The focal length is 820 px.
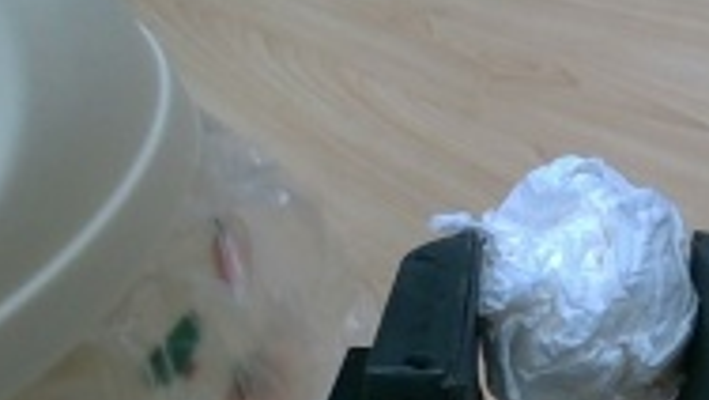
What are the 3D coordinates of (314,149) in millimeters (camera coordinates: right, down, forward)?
(-16, -23, 392)

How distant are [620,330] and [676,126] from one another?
0.279 metres

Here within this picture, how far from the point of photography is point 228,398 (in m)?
0.185

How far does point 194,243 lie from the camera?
0.578 ft

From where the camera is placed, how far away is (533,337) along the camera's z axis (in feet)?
0.293

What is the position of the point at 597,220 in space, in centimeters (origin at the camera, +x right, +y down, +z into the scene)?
(2.8, 0.2, 9.2)

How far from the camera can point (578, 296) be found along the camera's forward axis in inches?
3.47

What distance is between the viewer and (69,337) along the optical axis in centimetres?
14.8

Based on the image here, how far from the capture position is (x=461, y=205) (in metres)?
0.334

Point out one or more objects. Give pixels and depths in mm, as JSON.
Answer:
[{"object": "paper ball", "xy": [586, 296], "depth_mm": 88}]

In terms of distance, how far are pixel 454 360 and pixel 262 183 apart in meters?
0.133

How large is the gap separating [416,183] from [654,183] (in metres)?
0.100

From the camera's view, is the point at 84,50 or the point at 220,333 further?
the point at 220,333

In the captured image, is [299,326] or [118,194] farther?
[299,326]

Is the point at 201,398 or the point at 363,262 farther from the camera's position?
the point at 363,262

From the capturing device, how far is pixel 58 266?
0.476ft

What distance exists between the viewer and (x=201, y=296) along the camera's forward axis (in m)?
0.180
